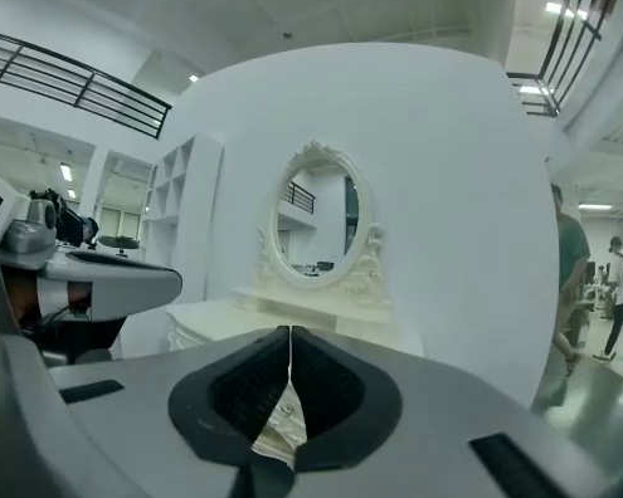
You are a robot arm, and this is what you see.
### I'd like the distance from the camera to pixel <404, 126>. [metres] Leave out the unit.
0.74

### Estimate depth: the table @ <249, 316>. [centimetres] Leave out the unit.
81

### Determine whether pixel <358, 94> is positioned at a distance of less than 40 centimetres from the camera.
no

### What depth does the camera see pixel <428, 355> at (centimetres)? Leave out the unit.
64

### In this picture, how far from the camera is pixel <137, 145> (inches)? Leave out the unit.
80

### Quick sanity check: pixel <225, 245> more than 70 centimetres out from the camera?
yes

